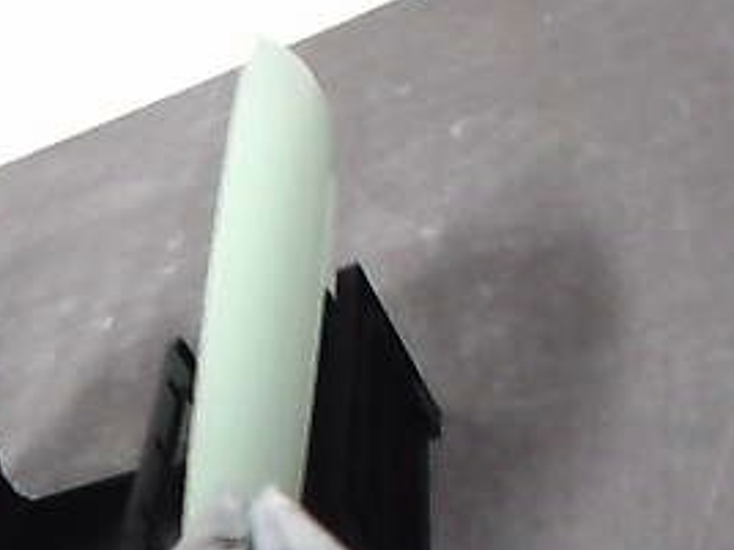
Of the point at (398, 132) and the point at (486, 316), the one sitting further away is the point at (398, 132).
Of the point at (310, 529) and the point at (431, 389), the one sitting further away is the point at (431, 389).
Of the point at (423, 381) and the point at (480, 53), the one sitting further away is the point at (480, 53).
In the real scene, the point at (538, 496) and the point at (423, 381) are separated by 6.5 cm, point to point.
The range from the camera to the point at (538, 496) is 42.3 cm.
Taking depth into account, the point at (486, 316) and the point at (480, 53) are 22.7 cm apart.
